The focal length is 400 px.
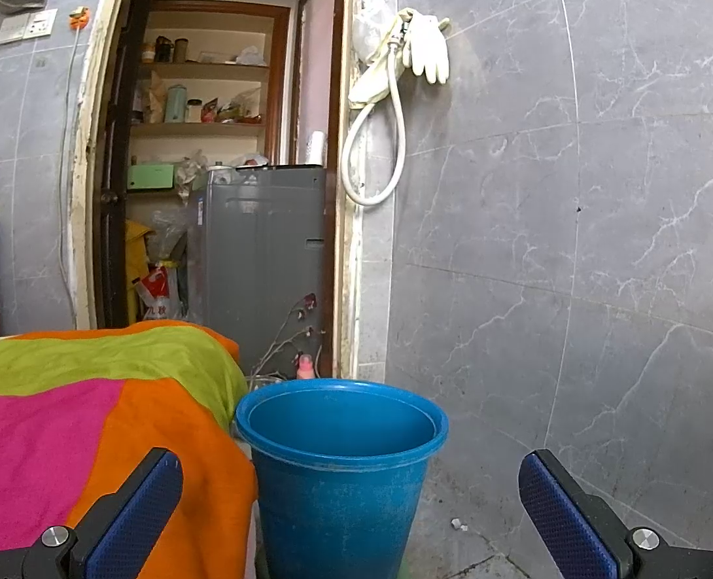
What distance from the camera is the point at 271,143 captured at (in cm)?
210.1

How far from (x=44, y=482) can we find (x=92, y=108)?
0.929 meters

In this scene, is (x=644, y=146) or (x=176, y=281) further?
(x=176, y=281)

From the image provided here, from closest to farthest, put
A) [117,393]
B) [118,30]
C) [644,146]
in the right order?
[117,393], [644,146], [118,30]

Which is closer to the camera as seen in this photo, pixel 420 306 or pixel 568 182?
pixel 568 182

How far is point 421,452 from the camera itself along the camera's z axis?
0.388m

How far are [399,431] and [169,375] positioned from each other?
0.349 metres

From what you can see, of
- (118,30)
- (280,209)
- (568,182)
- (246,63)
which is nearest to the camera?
(568,182)

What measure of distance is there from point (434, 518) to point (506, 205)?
70.2cm

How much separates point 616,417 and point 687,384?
0.137 m

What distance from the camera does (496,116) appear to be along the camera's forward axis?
72.9 cm

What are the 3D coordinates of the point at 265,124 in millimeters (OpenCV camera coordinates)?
(-506, -953, 2128)

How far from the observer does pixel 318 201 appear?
4.656 ft

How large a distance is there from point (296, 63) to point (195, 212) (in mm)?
1166

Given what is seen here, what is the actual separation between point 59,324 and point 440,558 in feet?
3.339

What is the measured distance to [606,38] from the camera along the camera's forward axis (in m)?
0.465

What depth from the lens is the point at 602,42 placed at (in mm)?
476

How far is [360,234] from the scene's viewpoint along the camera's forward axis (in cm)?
109.0

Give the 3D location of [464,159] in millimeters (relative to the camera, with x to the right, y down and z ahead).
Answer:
(235, -288, 828)

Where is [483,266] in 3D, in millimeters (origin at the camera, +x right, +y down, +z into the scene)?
(258, -50, 795)

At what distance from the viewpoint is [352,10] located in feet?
3.304

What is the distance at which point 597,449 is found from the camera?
0.525 meters

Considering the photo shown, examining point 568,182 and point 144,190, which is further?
point 144,190
